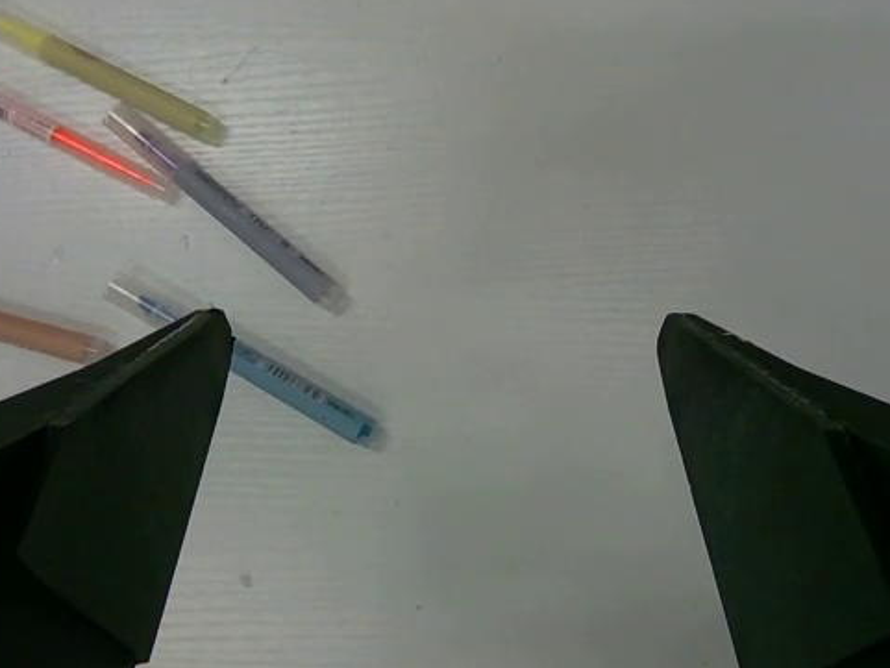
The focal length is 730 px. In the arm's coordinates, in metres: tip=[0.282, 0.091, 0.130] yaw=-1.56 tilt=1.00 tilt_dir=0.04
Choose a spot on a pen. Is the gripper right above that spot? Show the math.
Pen: at (4, 24)
Where the gripper would land: (460, 331)
Offset right in the image ~ -0.193 m
Offset up in the image ~ 0.128 m
Image right, in the arm's axes = (cos(yaw), sin(yaw)) = (cos(-1.56), sin(-1.56)) = (0.011, -1.000)
Image up, in the arm's axes = (-sin(yaw), cos(yaw)) = (1.000, 0.011)
Move = offset right * image right + offset up * image up = -0.193 * (0.011, -1.000) + 0.128 * (1.000, 0.011) = (0.126, 0.194) m
Target = tip + move = (0.282, 0.091) + (0.126, 0.194) = (0.408, 0.285) m
Length of the move = sqrt(0.126**2 + 0.194**2) = 0.231 m
Lined up (within 0.02 m)? 0.231 >= 0.02, so no
